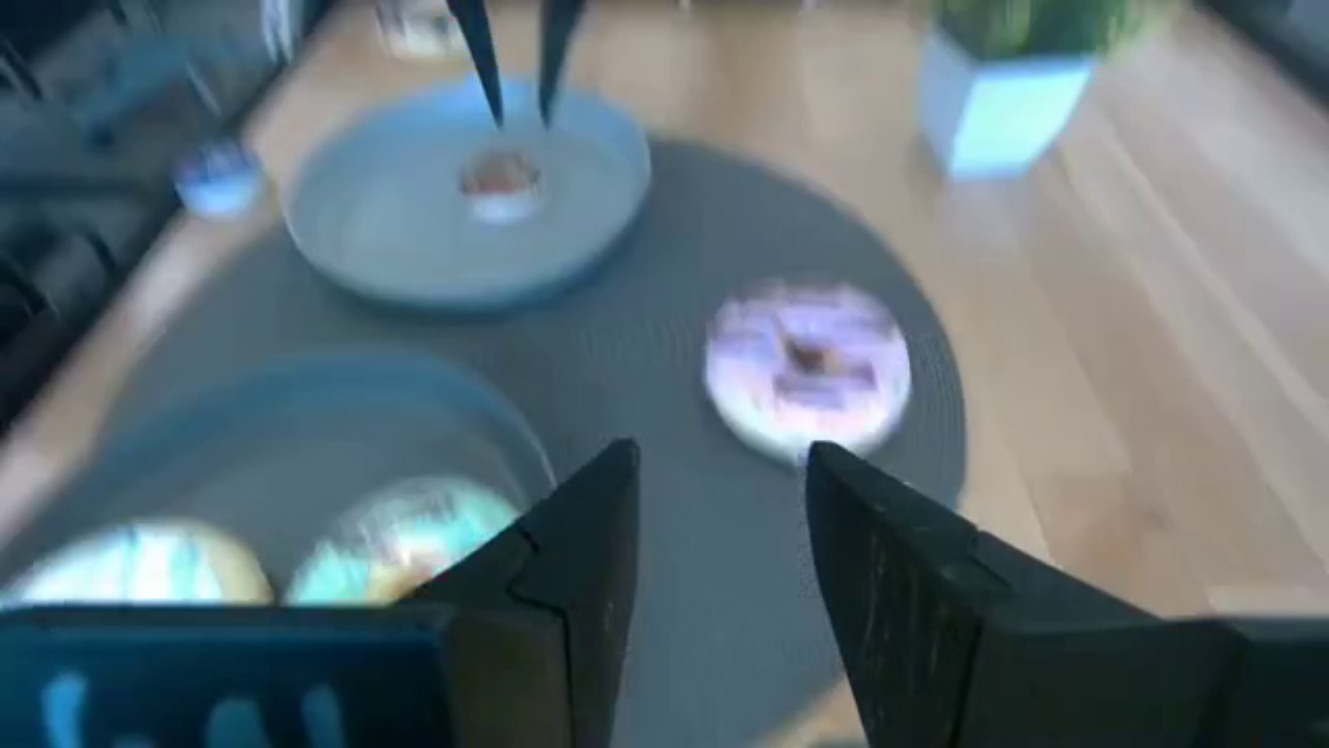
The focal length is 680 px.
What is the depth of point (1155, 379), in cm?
29.4
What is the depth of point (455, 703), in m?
0.036
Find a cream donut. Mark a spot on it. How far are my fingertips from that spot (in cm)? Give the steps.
Where the fingertips would meet: pixel (728, 490), depth ≈ 10.9 cm
Cream donut: pixel (804, 343), depth ≈ 26.9 cm
Ahead = object depth − fingertip depth = 26.9 − 10.9 = 16.0 cm
Right of the fingertips ≈ 4.6 cm
Down from the fingertips ≈ -3.1 cm
Straight-line distance = √(ahead² + right² + down²) = √(16.0² + 4.6² + (-3.1)²) = 16.9 cm
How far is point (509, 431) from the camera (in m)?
0.261
